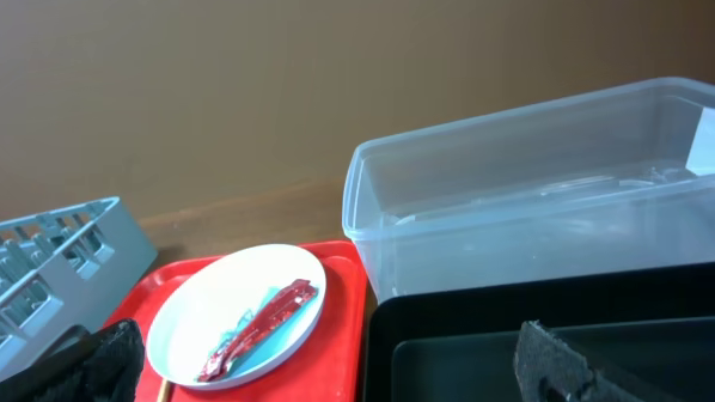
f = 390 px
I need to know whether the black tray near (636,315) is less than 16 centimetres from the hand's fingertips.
Nope

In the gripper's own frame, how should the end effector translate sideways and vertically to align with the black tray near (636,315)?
21.7 centimetres right, 11.9 centimetres down

